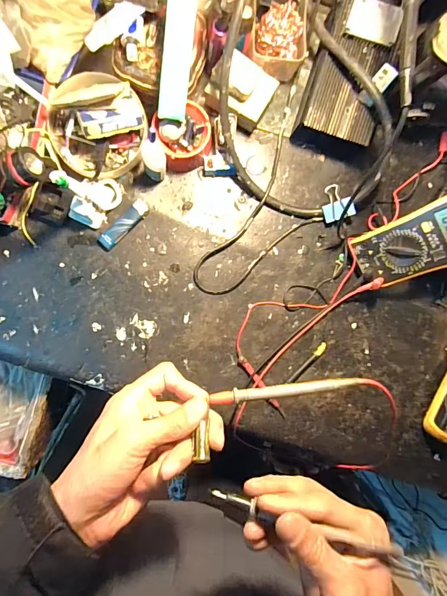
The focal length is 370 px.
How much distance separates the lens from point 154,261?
529 millimetres

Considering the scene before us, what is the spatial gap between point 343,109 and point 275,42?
0.422 feet

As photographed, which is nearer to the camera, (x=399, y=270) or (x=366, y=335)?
(x=399, y=270)

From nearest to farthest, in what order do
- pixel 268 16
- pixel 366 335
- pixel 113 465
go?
pixel 113 465, pixel 268 16, pixel 366 335

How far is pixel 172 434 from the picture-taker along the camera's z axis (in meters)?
0.29

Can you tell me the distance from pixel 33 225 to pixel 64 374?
0.22m

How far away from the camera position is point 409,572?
0.86 metres

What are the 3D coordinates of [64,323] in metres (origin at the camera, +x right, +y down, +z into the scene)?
(-0.228, 0.035, 0.521)

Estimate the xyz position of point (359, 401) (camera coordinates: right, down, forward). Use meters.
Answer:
(0.205, 0.155, 0.577)

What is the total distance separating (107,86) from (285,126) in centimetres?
26.4

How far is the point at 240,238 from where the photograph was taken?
0.54m

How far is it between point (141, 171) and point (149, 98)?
0.10 meters

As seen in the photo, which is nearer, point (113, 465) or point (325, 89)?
point (113, 465)

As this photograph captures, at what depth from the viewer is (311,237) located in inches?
21.92

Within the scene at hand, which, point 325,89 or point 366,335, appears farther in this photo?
point 366,335

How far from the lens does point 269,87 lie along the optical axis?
498mm

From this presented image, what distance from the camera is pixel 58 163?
482 millimetres

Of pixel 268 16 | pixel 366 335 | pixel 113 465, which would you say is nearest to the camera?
pixel 113 465

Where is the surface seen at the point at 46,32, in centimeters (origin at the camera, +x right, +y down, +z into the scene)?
(-21.6, -32.4, 42.9)

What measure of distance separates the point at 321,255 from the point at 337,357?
0.16 metres

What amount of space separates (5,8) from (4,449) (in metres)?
0.62

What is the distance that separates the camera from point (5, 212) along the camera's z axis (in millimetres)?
465

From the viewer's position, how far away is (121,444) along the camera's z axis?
28.0cm
